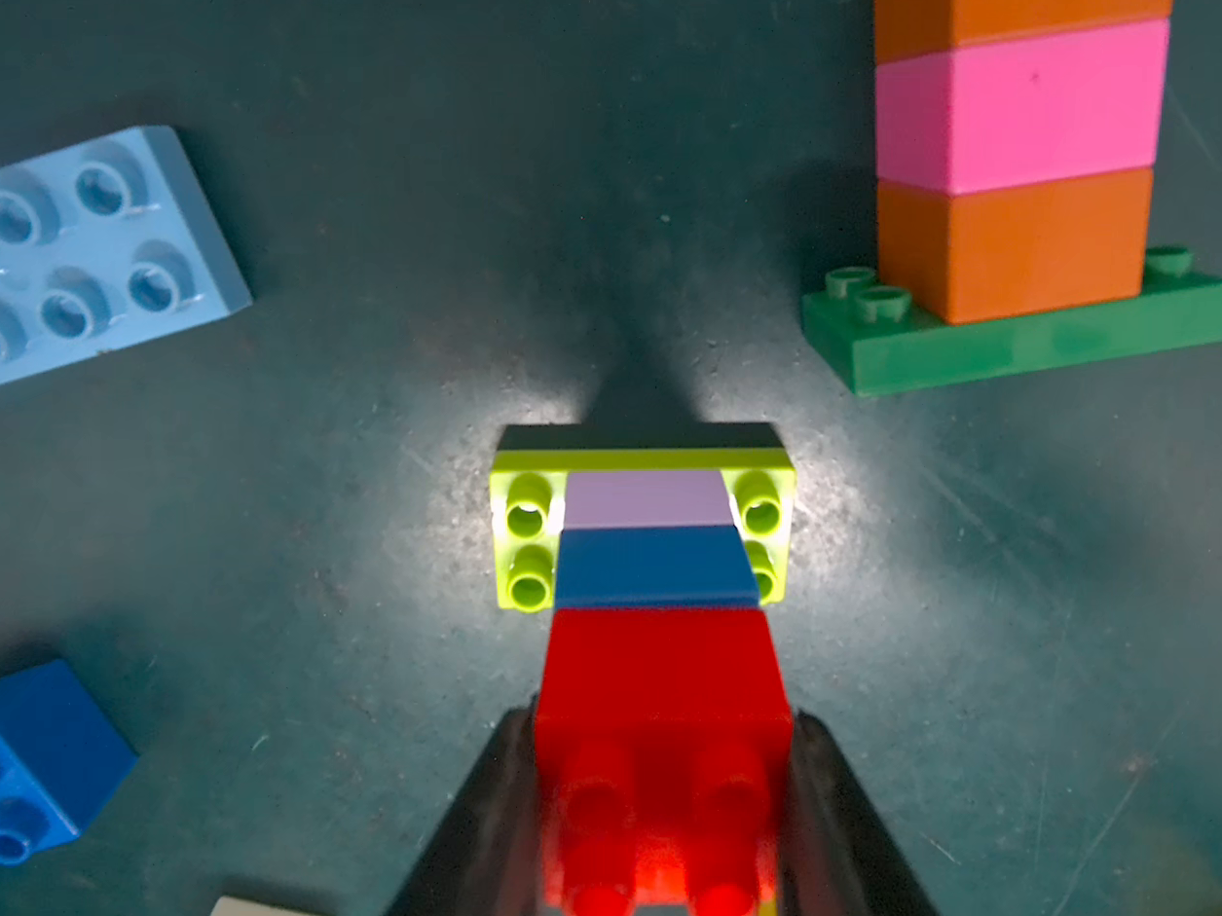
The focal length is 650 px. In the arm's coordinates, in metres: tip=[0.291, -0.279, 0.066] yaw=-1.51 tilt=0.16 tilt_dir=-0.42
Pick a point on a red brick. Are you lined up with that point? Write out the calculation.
Red brick: pixel (662, 706)
Where the gripper would land: (665, 755)
Error right in the picture ≈ -0.001 m
Error up in the picture ≈ 0.021 m
Picture right, in the arm's axes = (cos(yaw), sin(yaw)) = (cos(-1.51), sin(-1.51)) = (0.061, -0.998)
Picture up, in the arm's axes = (-sin(yaw), cos(yaw)) = (0.998, 0.061)
Move = error right · picture right + error up · picture up = -0.001 · (0.061, -0.998) + 0.021 · (0.998, 0.061) = (0.021, 0.002) m
Target = tip + move = (0.291, -0.279) + (0.021, 0.002) = (0.312, -0.277) m
Length of the move = √(0.021² + 0.002²) = 0.021 m
Lined up (within 0.02 m)? 0.021 ≥ 0.02, so no
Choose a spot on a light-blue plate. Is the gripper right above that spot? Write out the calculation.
Light-blue plate: pixel (18, 262)
Where the gripper would land: (665, 755)
Error right in the picture ≈ -0.108 m
Error up in the picture ≈ 0.061 m
Picture right, in the arm's axes = (cos(yaw), sin(yaw)) = (cos(-1.51), sin(-1.51)) = (0.061, -0.998)
Picture up, in the arm's axes = (-sin(yaw), cos(yaw)) = (0.998, 0.061)
Move = error right · picture right + error up · picture up = -0.108 · (0.061, -0.998) + 0.061 · (0.998, 0.061) = (0.054, 0.112) m
Target = tip + move = (0.291, -0.279) + (0.054, 0.112) = (0.345, -0.167) m
Length of the move = √(0.054² + 0.112²) = 0.124 m
Lined up (within 0.02 m)? 0.124 ≥ 0.02, so no
